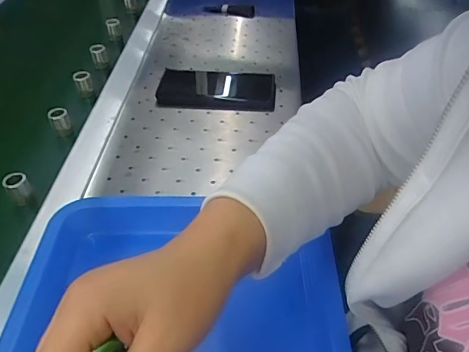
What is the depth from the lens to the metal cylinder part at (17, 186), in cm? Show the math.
Edges: (11, 172), (25, 205)
Actual size across the view ≈ 3.8 cm
Size in pixels = √((25 - 11)² + (205 - 172)²) = 36 px
Focal length ≈ 440 px
Depth = focal length × actual size / size in pixels = 440 × 3.8 / 36 = 46.4 cm
